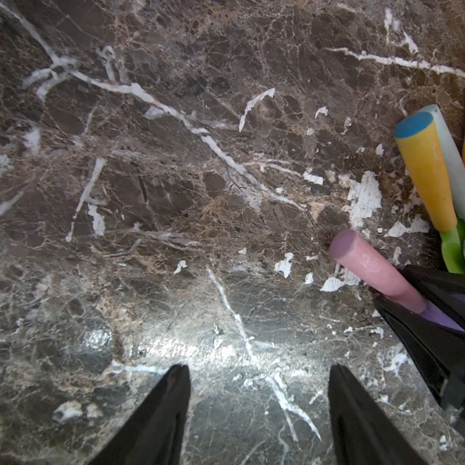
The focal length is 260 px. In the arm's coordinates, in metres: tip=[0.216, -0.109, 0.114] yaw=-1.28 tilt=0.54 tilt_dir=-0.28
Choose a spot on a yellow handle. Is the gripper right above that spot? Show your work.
Yellow handle: pixel (415, 133)
Spot straight below the gripper: (216, 301)
Error right in the picture ≈ 0.129 m
Error up in the picture ≈ 0.112 m
Picture right, in the arm's axes = (cos(yaw), sin(yaw)) = (cos(-1.28), sin(-1.28)) = (0.287, -0.958)
Picture up, in the arm's axes = (-sin(yaw), cos(yaw)) = (0.958, 0.287)
Move = error right * picture right + error up * picture up = 0.129 * (0.287, -0.958) + 0.112 * (0.958, 0.287) = (0.144, -0.091) m
Target = tip + move = (0.216, -0.109) + (0.144, -0.091) = (0.360, -0.200) m
Distance to move = sqrt(0.144^2 + (-0.091)^2) = 0.170 m
Lined up (within 0.02 m)? 0.170 >= 0.02, so no
